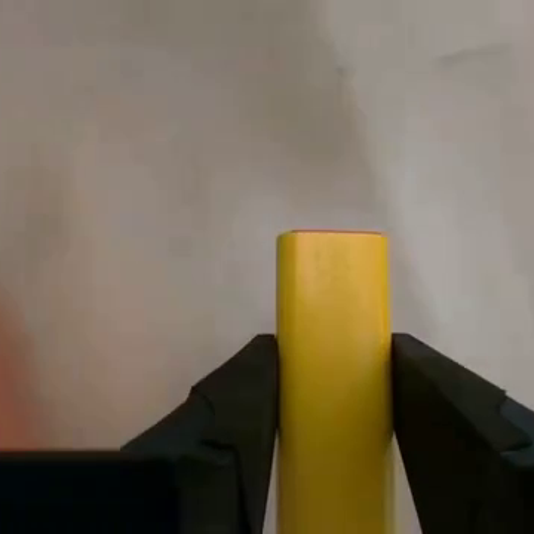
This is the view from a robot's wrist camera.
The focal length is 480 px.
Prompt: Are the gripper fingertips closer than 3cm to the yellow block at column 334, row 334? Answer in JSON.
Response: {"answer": true}

